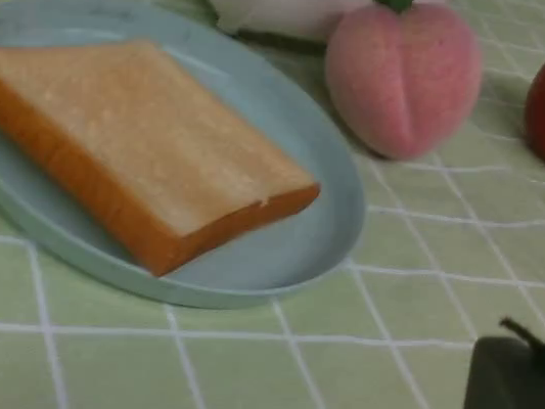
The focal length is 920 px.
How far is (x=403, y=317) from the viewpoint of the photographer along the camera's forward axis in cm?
40.6

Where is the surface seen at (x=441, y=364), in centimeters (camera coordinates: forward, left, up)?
(39.4, -6.9, -6.6)

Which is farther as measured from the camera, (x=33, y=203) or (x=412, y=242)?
(x=412, y=242)

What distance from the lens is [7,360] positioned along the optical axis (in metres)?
0.284

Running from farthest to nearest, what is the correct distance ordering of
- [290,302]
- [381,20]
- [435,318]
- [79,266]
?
[381,20] > [435,318] > [290,302] > [79,266]

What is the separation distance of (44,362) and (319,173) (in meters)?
0.187

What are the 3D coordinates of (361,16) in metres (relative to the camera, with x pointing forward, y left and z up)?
(0.476, -0.045, 0.096)

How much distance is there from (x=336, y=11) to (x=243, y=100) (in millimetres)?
77

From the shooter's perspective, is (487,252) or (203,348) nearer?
(203,348)

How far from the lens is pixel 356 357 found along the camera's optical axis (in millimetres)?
369

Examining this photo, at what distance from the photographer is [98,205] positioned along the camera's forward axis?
329 mm

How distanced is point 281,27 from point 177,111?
148mm

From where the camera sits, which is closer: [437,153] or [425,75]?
[425,75]

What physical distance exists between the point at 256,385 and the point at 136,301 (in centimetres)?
5.2

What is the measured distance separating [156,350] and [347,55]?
0.211 meters

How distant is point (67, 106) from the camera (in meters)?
0.336

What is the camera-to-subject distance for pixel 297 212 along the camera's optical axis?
39.2cm

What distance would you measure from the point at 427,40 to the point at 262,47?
10.1 cm

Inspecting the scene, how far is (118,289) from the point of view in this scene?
1.083ft

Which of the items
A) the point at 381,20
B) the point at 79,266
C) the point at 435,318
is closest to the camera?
the point at 79,266

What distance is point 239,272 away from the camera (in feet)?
1.195

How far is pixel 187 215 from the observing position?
325 mm

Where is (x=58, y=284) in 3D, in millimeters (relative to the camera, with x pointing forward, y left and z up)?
(318, 74, -28)
